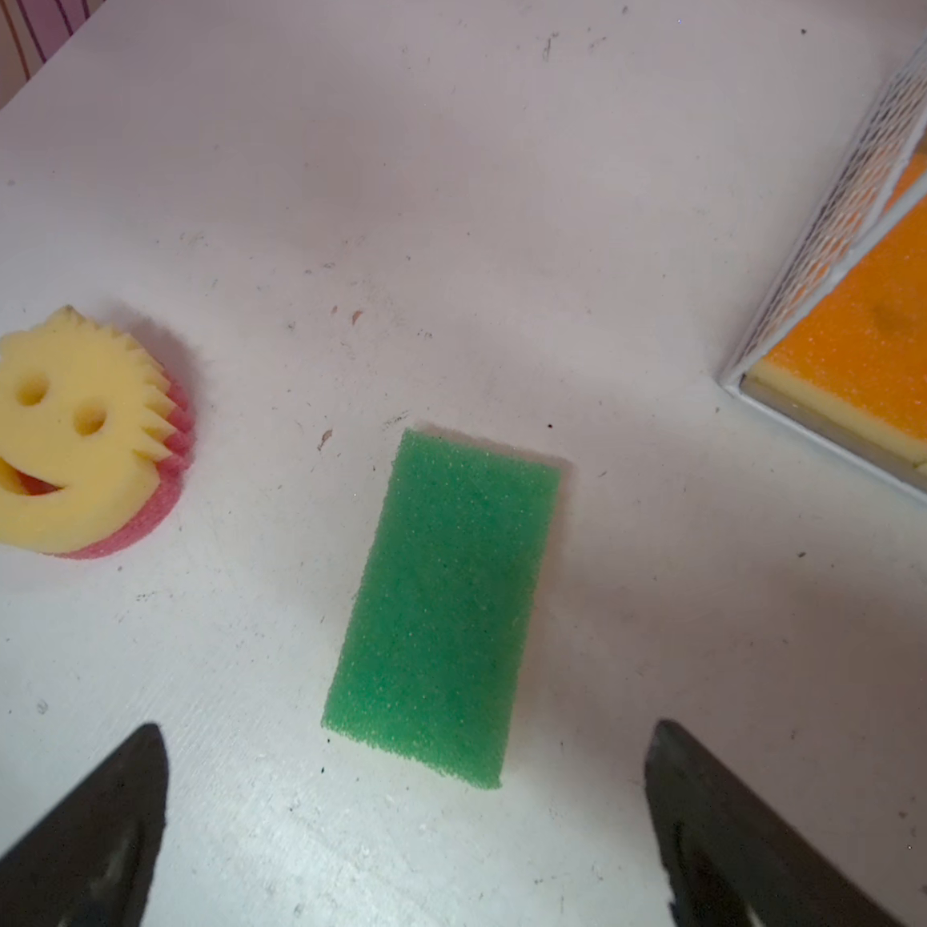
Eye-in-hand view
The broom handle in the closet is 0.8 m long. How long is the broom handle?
The broom handle is 0.8 m long.

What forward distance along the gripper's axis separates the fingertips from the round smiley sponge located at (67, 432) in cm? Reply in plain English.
Around 15.2 centimeters forward.

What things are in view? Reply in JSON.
["green sponge", "yellow and pink smiley sponge", "white mesh container", "orange and yellow sponge", "white surface", "dark gripper fingers"]

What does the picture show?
A gripper's dark fingers are above a scuffed white surface with a green sponge, a smiley-face sponge and a white mesh container holding something orange and yellow.

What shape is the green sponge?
The green sponge is rectangular.

